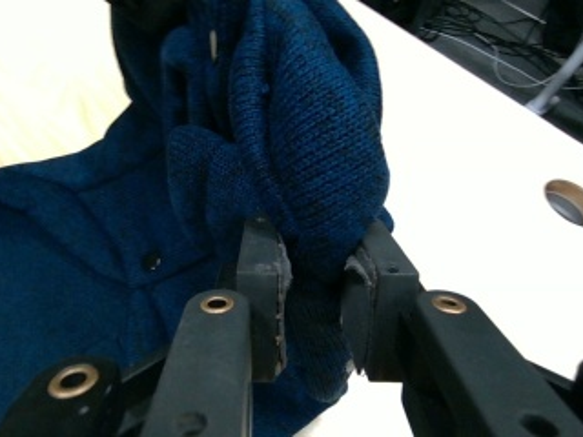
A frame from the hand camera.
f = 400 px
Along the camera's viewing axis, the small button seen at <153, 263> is 21.7 centimeters out.
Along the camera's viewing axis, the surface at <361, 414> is 21.1 centimeters out.
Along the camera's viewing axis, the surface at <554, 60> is 183.1 centimeters out.
